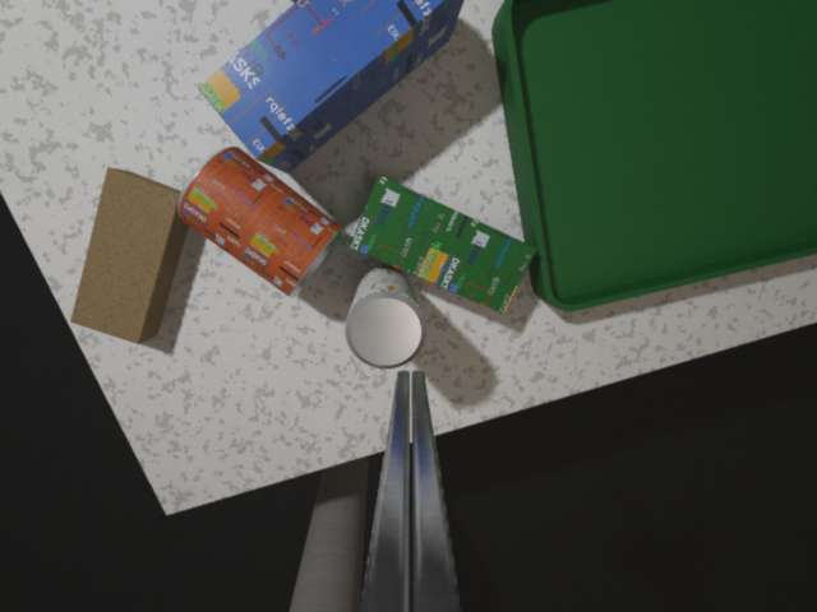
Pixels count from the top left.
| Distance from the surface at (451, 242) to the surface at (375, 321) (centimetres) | 11 |
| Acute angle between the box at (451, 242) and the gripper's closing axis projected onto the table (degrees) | 24 |
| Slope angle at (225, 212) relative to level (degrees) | 6 |
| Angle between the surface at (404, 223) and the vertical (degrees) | 90 |
